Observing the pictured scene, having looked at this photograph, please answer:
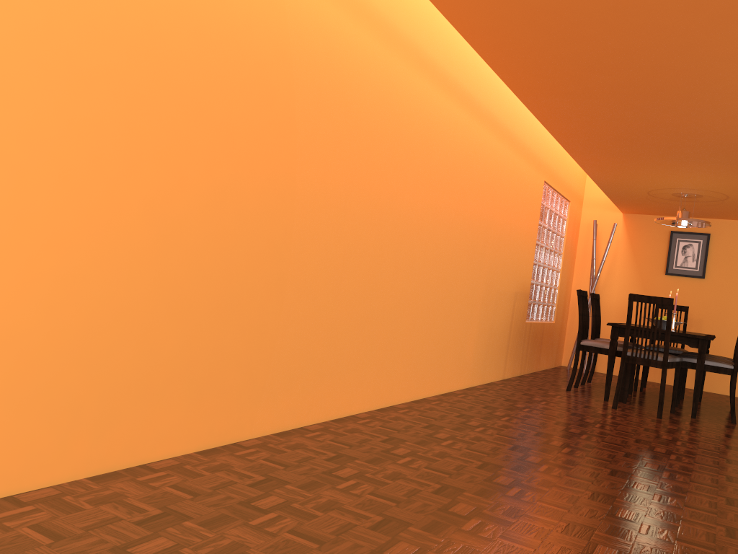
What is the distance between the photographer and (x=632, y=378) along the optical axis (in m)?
5.29

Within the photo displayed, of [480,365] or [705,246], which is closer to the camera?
[480,365]

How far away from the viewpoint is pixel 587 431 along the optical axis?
347cm

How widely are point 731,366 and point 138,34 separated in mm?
4363

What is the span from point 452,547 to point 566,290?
550 cm

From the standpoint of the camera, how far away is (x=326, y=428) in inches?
108

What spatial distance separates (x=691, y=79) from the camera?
2.81 metres

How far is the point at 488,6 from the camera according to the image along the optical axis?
2.36 meters

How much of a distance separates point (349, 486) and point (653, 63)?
6.93ft

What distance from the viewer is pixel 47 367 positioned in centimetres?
166

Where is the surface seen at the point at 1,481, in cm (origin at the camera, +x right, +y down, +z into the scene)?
(-91, 51, 158)

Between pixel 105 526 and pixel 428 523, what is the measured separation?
847 mm

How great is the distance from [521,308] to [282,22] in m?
3.67

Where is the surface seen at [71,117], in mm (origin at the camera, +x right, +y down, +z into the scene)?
(-761, -409, 1637)

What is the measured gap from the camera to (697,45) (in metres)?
2.45

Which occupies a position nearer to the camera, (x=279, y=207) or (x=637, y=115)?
(x=279, y=207)

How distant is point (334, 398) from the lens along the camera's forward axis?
292 cm

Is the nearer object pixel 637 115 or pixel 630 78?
pixel 630 78

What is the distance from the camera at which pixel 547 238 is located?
5.94 m

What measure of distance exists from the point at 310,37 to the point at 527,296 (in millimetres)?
3628

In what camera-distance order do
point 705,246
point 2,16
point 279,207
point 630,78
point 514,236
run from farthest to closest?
point 705,246 → point 514,236 → point 630,78 → point 279,207 → point 2,16

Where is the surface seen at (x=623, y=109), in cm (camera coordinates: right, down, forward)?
(133, -88, 334)

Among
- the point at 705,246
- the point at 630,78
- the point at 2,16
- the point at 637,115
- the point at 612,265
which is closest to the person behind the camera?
the point at 2,16
